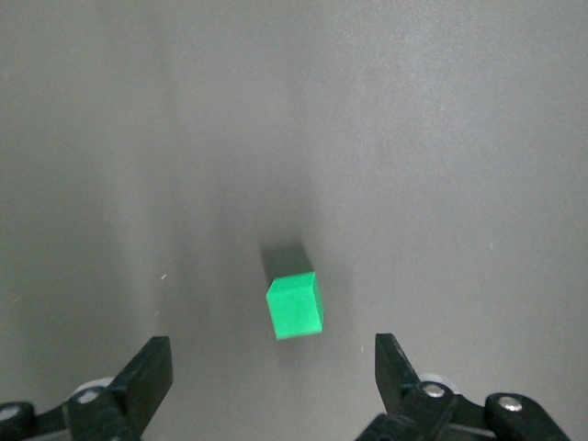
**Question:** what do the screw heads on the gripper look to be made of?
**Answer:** shiny silver metal

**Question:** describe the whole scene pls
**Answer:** A bright green cube sits alone on a plain grey surface, with a dark shadow next to it. Two black gripper fingers with silver screws poke in at the bottom left and bottom right. There are a few tiny specks on the surface and nothing else around.

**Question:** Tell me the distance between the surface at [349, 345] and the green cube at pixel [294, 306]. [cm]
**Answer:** 7.2

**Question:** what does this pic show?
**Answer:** A green cube on a smooth grey surface, with the two black fingers of an open gripper at the bottom edge.

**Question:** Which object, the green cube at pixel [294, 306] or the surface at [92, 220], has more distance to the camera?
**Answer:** surface at [92, 220]

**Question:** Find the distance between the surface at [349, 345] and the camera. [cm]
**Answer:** 29.6

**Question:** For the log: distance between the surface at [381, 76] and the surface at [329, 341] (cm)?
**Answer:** 21.1

